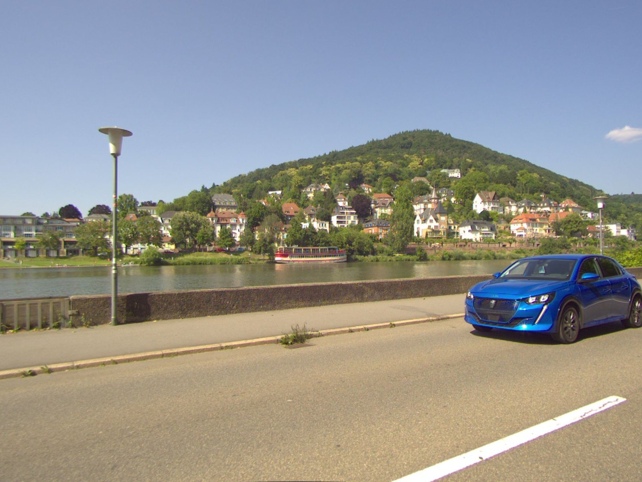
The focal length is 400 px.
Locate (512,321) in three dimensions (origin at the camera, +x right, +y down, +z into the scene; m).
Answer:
(3.75, 1.53, 7.97)

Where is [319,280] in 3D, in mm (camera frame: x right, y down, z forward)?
(-43, 1062, 10982)

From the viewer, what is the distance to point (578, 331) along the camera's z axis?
6.96 metres

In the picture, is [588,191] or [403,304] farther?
[588,191]

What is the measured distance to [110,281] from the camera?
7.97m

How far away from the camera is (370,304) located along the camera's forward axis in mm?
10256

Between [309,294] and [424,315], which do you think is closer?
[424,315]

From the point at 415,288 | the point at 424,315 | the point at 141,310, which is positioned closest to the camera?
the point at 141,310

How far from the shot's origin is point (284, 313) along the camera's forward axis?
9176mm

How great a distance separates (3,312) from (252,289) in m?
5.06

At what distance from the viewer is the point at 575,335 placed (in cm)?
674

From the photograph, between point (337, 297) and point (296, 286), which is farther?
point (337, 297)

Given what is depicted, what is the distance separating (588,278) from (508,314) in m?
1.59

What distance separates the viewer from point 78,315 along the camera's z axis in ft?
25.5

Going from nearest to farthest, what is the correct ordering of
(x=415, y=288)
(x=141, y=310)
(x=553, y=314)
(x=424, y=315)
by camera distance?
(x=553, y=314)
(x=141, y=310)
(x=424, y=315)
(x=415, y=288)

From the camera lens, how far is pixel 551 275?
745 centimetres

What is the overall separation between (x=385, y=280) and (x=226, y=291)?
519 cm

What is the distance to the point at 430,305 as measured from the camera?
1029 cm

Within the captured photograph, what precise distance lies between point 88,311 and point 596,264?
32.7ft

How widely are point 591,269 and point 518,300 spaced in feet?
5.07

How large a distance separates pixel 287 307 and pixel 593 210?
57.0 feet

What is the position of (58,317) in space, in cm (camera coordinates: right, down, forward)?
(-523, 146, 759)

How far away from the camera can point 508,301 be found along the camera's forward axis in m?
7.78
